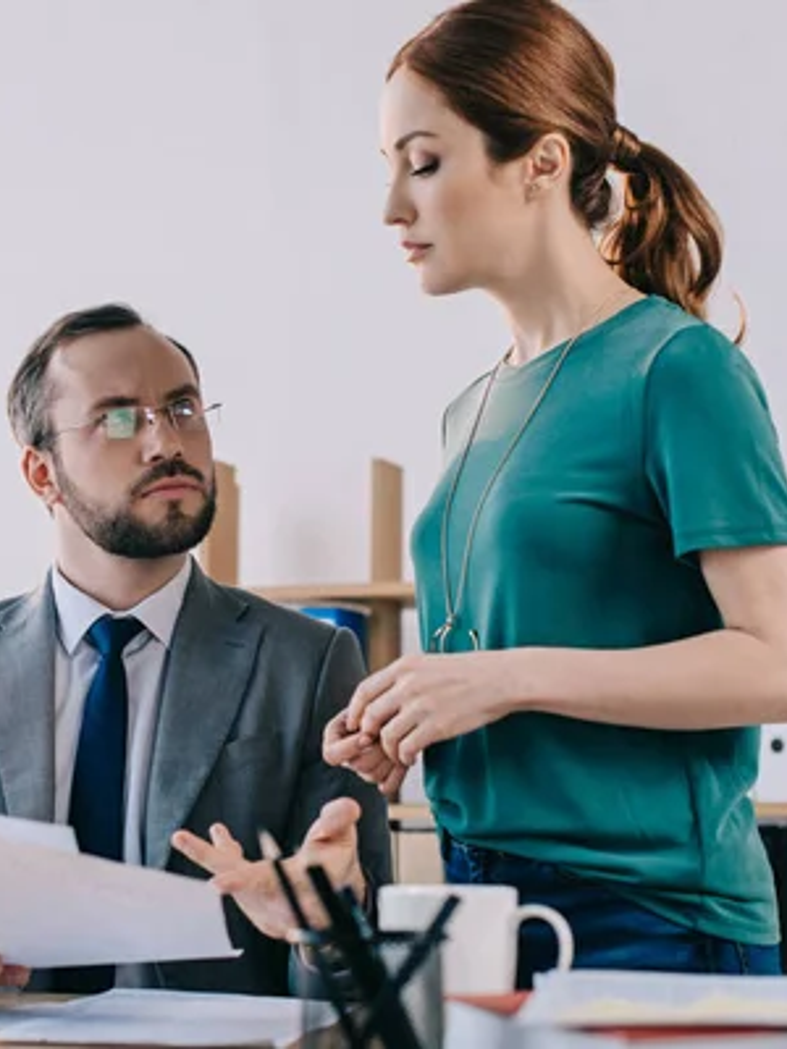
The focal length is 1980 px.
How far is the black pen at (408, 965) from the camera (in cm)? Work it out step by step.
Edge pixels: (449, 894), (380, 1034)
Actual span parallel to the image plane ≈ 8.1 cm
Apparent span = √((449 - 380)² + (1034 - 894)²) = 156 px
Depth = focal length · actual span / apparent span = 1980 · 8.1 / 156 = 102.8 cm
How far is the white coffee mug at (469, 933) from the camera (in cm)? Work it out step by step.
Edge pixels: (378, 926), (568, 922)
Actual span parallel to the image plane ≈ 11.0 cm
Apparent span = √((568 - 378)² + (926 - 922)²) = 190 px
Depth = focal length · actual span / apparent span = 1980 · 11.0 / 190 = 114.6 cm
